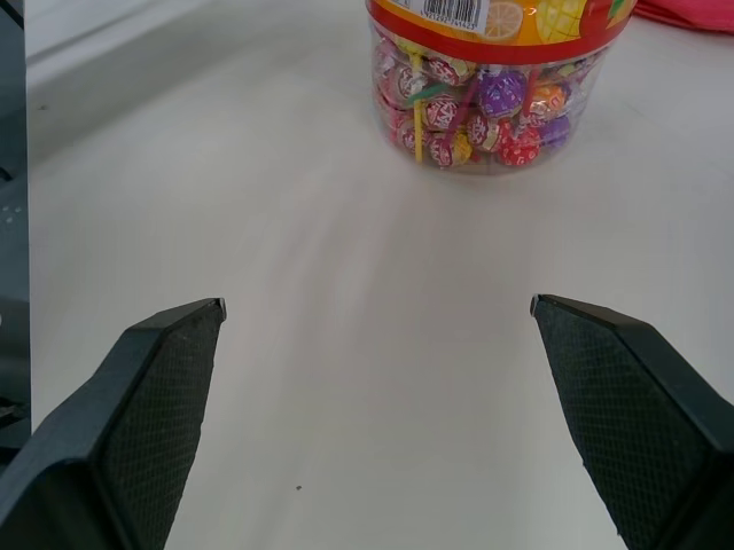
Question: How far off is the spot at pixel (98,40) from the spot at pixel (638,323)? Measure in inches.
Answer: approx 18.5 in

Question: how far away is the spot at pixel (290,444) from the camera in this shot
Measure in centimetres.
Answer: The spot at pixel (290,444) sits about 18.5 cm away.

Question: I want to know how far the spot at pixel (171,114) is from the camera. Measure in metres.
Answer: Roughly 0.325 m from the viewpoint.

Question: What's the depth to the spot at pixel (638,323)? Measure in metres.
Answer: 0.076 m, roughly.

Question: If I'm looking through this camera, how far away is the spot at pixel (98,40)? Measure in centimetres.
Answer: I'd estimate 39.0 cm.

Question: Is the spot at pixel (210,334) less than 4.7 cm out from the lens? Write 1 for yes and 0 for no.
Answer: 0

